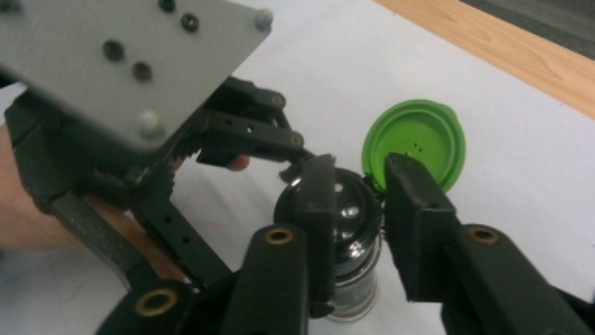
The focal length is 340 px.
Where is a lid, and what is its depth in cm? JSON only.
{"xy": [416, 130], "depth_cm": 12.7}
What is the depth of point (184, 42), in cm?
7.5
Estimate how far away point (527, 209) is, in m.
0.226
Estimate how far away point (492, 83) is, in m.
0.295
